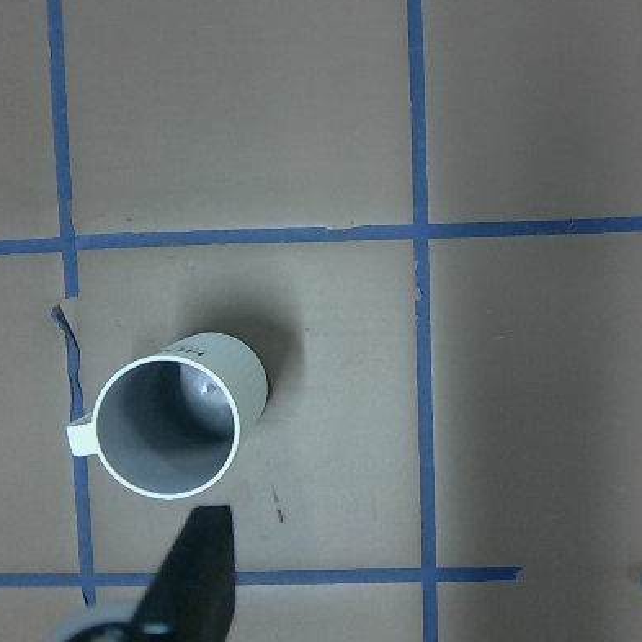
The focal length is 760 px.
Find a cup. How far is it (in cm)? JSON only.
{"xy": [169, 420], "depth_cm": 50.6}
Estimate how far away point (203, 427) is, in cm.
52.4
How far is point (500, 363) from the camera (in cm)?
51.4
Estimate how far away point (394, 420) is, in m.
0.519
